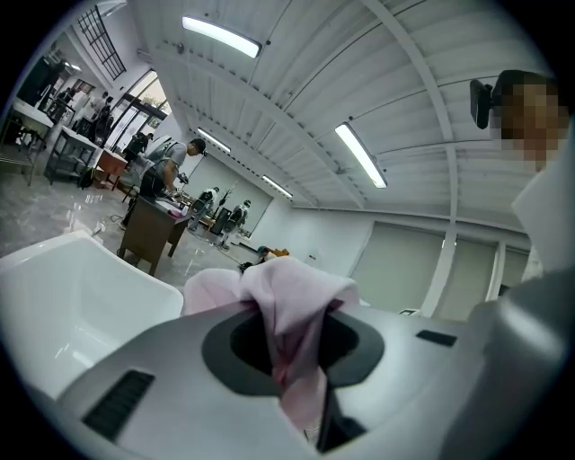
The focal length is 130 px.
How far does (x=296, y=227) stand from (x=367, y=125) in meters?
4.118

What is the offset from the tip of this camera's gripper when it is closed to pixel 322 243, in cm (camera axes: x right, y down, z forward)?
(102.3, 36.9, 369.5)

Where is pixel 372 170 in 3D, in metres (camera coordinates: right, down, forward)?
(1.193, -0.816, 1.629)

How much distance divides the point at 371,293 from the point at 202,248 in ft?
12.156

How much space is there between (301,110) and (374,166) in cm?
134.7

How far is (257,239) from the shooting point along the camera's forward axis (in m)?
5.241

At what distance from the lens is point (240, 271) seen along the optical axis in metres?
2.875

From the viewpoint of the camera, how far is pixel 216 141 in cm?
316.1

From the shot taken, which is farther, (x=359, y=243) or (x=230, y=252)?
(x=230, y=252)

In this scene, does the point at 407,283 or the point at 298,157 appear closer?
the point at 407,283

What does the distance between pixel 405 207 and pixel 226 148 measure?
4.630m

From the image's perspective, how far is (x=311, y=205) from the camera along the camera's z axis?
4877 mm

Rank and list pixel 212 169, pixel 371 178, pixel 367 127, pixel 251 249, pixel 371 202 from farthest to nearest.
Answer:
1. pixel 251 249
2. pixel 212 169
3. pixel 371 202
4. pixel 371 178
5. pixel 367 127

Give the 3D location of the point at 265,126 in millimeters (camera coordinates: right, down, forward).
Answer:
(-438, -2076, 2348)

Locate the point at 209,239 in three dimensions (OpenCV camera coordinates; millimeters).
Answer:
(-2327, 334, 3749)

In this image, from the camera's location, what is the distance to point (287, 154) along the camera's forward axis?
298.2cm

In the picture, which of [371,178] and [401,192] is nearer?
[371,178]

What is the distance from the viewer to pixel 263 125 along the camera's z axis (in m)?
2.340

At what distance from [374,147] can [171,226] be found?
271.7 cm

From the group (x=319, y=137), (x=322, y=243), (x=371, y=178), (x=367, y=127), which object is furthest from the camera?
(x=322, y=243)

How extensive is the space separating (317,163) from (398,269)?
270.5cm

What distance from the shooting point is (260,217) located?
532.8 cm

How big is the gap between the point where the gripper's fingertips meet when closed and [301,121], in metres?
2.516

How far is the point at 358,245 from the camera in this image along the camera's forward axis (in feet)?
9.597

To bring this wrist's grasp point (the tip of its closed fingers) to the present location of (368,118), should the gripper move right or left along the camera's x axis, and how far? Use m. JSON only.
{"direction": "right", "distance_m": 0.999}

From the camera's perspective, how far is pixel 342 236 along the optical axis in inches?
133.53

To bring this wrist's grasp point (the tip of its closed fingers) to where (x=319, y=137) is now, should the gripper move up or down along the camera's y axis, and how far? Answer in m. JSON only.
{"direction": "up", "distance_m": 1.592}
